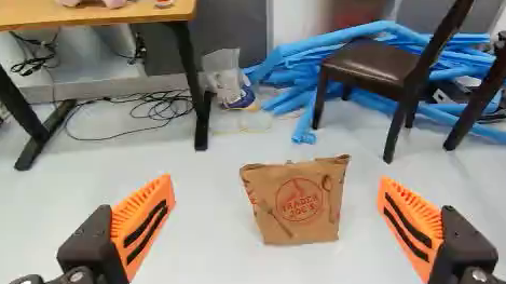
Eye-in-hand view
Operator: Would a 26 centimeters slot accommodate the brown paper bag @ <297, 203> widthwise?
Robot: no
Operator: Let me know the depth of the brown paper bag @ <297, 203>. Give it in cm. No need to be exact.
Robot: 97
